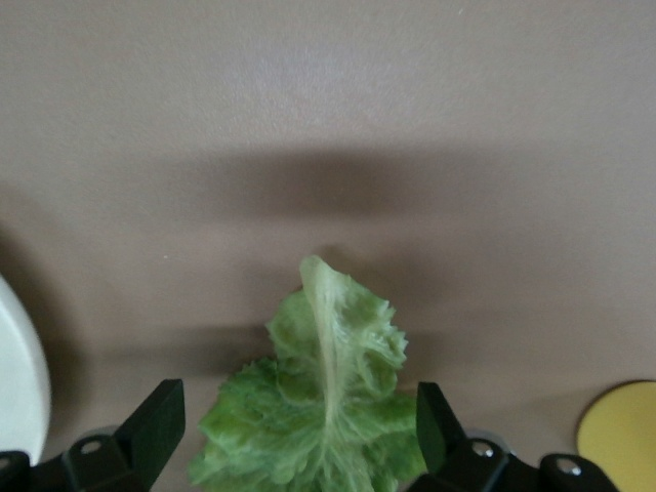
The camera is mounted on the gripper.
Q: Were the yellow disc at [620, 436] moved across to the gripper's other side, would it appear right of the gripper in the image? Return JSON.
A: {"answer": "no"}
Q: Was the camera aimed too far right to have the yellow disc at [620, 436] centred? Return JSON.
A: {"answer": "no"}
